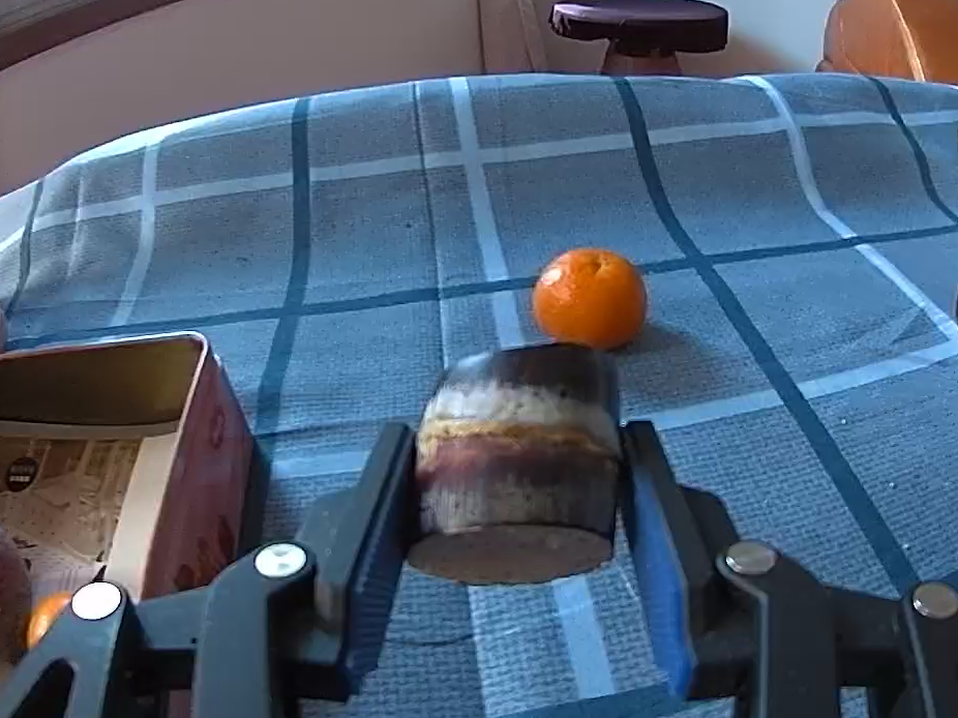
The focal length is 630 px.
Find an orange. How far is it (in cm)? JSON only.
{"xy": [590, 297], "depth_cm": 25.3}
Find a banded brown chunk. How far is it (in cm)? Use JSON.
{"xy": [517, 452], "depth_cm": 9.7}
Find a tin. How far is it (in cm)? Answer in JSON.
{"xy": [205, 400], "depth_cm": 18.8}
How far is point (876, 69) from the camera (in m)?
1.28
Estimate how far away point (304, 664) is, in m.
0.06
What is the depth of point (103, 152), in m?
0.36
